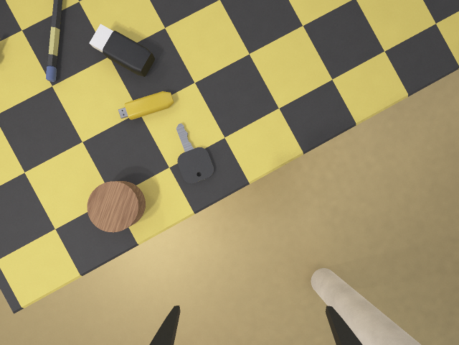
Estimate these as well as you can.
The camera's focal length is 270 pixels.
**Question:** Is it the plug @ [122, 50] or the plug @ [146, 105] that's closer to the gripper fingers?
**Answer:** plug @ [146, 105]

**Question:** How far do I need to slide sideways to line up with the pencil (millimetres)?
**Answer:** left 160

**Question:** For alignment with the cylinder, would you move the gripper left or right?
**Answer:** left

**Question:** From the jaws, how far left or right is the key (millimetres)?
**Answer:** left 44

